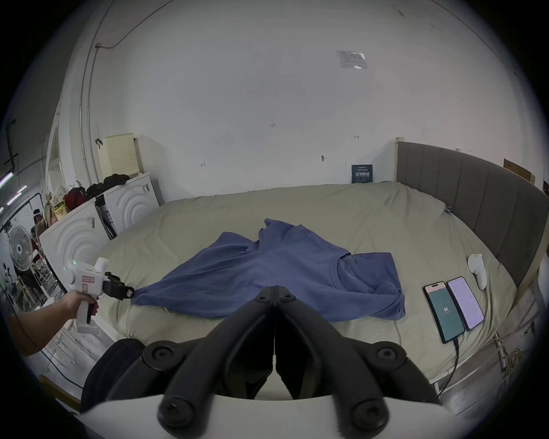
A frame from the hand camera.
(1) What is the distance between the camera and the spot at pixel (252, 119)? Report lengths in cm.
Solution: 106.1 cm
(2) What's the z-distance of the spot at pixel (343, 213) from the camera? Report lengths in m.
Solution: 0.662 m
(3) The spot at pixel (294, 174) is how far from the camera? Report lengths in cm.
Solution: 121.1 cm
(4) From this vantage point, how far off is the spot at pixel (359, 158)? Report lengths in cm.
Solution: 107.3 cm
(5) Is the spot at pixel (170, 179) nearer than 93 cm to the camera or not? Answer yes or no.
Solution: no
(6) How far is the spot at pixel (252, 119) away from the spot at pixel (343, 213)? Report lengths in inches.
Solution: 37.4 in
